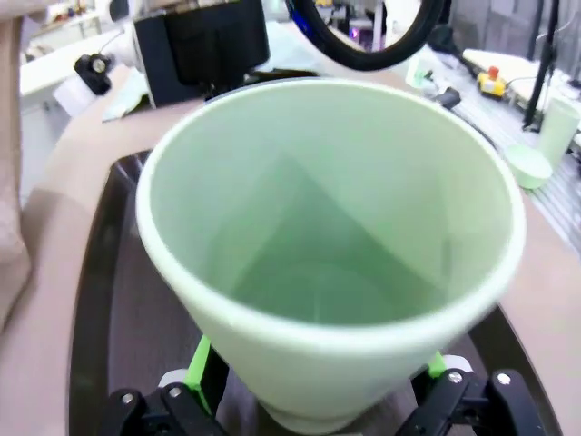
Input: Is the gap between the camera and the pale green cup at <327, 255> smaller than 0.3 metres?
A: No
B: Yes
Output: B: Yes
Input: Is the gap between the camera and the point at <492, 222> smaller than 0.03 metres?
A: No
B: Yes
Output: A: No
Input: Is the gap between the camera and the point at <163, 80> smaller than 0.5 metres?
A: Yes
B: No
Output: A: Yes
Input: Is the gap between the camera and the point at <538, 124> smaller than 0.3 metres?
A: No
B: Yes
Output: A: No
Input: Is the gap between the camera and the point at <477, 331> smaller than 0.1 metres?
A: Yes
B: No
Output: B: No
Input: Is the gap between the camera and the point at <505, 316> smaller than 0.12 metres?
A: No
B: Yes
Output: A: No
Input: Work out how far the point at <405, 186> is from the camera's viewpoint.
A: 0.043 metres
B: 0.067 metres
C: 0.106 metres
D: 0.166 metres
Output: C: 0.106 metres
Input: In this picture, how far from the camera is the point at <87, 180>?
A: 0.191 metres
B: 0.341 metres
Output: B: 0.341 metres
